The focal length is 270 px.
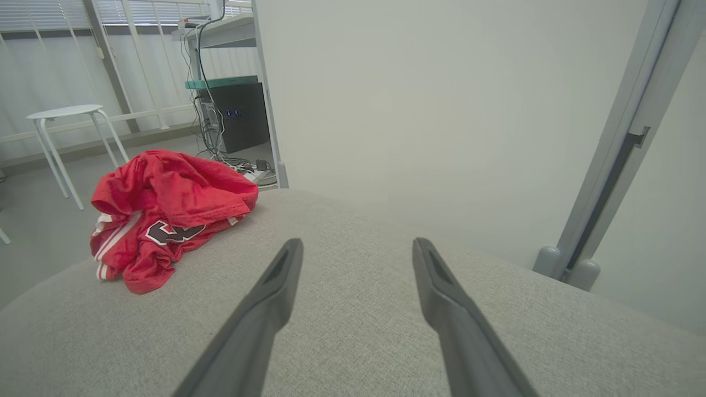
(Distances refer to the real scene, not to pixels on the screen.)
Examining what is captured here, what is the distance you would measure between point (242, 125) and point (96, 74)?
4.537ft

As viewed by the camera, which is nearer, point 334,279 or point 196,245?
point 334,279

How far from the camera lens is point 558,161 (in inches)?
20.10

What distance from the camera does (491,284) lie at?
0.31 metres

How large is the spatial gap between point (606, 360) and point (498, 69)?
20.08 inches

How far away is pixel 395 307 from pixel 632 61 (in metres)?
0.53

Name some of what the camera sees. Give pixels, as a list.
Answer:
- white stool (68, 111)

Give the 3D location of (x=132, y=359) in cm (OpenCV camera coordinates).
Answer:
(-19.8, 12.5, 23.9)

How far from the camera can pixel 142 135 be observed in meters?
2.40

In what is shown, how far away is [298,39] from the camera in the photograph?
0.80 m

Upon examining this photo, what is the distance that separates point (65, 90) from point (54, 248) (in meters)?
1.50

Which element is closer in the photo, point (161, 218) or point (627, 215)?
point (161, 218)

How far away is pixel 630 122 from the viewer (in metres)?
0.42

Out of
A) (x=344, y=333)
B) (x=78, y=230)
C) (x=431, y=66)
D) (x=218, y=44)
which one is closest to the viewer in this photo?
(x=344, y=333)

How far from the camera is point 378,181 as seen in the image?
0.83 m

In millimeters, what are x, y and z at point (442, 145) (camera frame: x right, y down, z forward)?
(218, -182, 652)

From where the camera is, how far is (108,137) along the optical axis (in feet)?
7.42

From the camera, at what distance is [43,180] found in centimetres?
212.5
